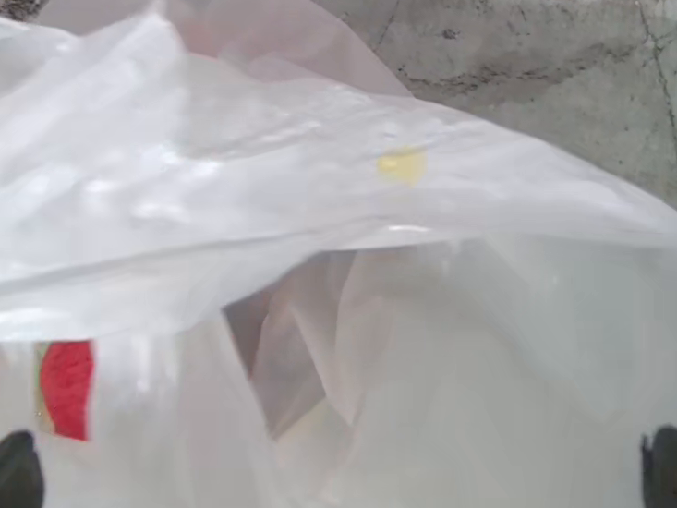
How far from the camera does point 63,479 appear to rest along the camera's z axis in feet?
0.662

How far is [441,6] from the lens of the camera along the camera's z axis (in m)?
0.332

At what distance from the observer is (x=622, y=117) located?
0.294 meters

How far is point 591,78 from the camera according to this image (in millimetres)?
301

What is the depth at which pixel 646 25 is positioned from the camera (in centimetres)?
29.8

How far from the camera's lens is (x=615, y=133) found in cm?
29.3

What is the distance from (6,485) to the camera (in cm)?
9.5
